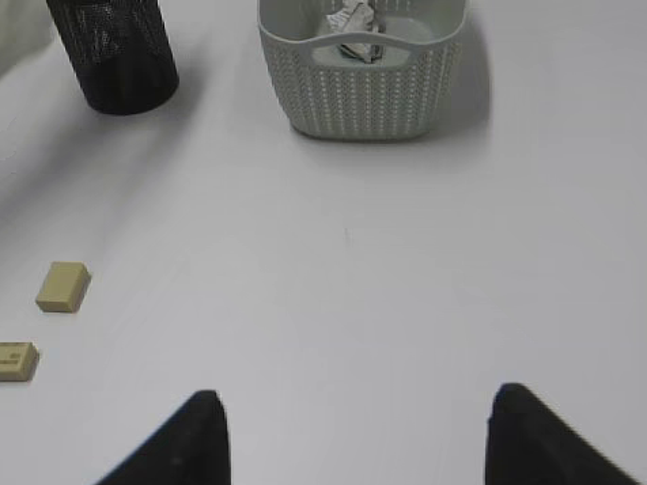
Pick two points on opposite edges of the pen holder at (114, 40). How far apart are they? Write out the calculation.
True size ≈ 7.2 cm
Edges: (73, 62), (166, 36)
Size in pixels = √((166 - 73)² + (62 - 36)²) = 97 px
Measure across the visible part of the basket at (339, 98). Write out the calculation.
True size ≈ 13.0 cm
Edges: (269, 69), (456, 69)
Size in pixels = 456 - 269 = 187 px
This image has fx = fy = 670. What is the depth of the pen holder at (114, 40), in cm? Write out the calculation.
Depth = focal length × true size / size in pixels = 670 × 7.2 / 97 = 49.7 cm
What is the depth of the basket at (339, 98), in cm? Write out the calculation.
Depth = focal length × true size / size in pixels = 670 × 13.0 / 187 = 46.6 cm
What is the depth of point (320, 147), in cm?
50.9
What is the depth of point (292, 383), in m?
0.39
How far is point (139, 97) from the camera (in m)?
0.53
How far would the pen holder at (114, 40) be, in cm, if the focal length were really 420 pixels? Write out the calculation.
Depth = focal length × true size / size in pixels = 420 × 7.2 / 97 = 31.2 cm
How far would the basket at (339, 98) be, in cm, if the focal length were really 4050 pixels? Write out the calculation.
Depth = focal length × true size / size in pixels = 4050 × 13.0 / 187 = 281.6 cm
